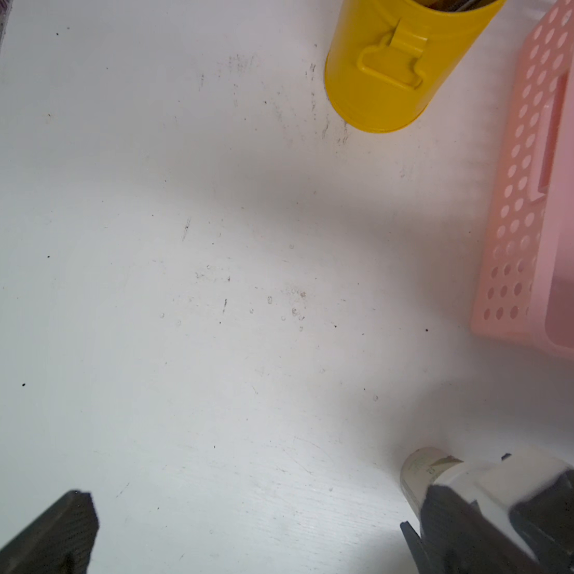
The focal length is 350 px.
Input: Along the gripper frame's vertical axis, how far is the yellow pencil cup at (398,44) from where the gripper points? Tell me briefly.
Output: 0.122 m up relative to the gripper axis.
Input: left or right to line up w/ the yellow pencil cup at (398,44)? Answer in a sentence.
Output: It's right for the yellow pencil cup at (398,44).
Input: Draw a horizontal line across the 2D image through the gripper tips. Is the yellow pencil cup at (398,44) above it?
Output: Yes.
